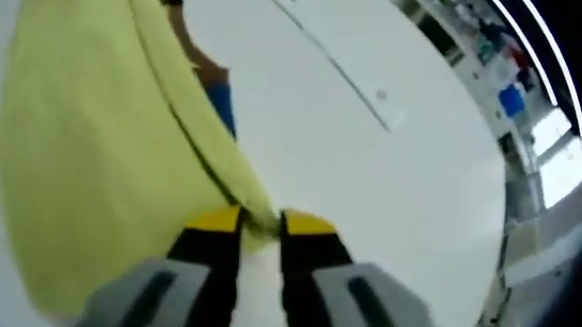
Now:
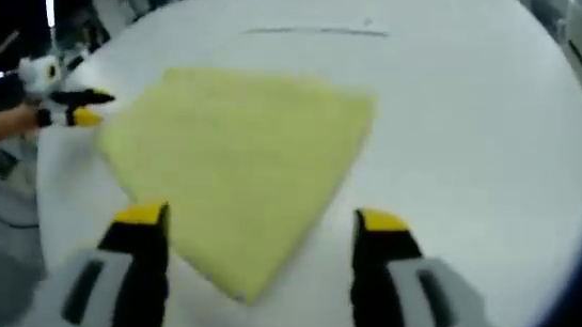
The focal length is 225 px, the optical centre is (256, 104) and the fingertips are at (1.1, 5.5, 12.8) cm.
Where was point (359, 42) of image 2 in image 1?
[358, 111]
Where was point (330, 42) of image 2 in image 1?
[328, 83]
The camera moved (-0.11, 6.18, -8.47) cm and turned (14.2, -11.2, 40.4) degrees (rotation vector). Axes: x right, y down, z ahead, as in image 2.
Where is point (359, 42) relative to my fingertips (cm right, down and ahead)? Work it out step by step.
Same point in image 1: (358, 111)
Lens distortion: too large to triangulate
Depth by eye ≈ 29.4 cm
Right of the camera ≈ 15.1 cm
Down from the camera ≈ -9.1 cm
Offset = (right, down, depth) - fingertips = (15.1, -9.1, 29.4) - (1.1, 5.5, 12.8) = (14.0, -14.6, 16.6) cm
Would closing now pinch that exact spot? no
